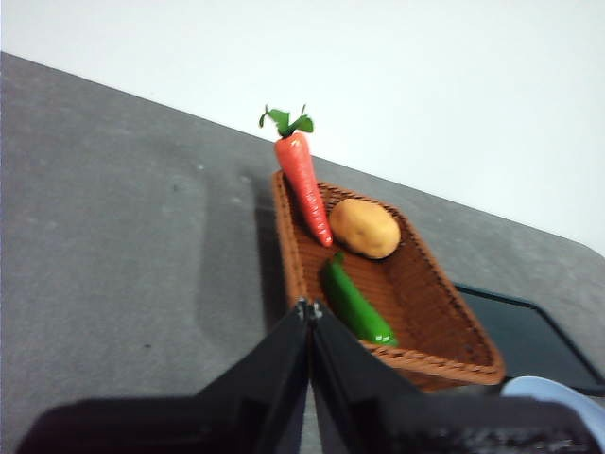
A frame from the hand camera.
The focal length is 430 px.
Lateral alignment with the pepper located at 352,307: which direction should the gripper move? right
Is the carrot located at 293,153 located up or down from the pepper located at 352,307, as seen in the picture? up
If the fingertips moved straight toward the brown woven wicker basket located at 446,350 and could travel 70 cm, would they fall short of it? no
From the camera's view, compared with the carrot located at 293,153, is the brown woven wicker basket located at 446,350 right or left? right
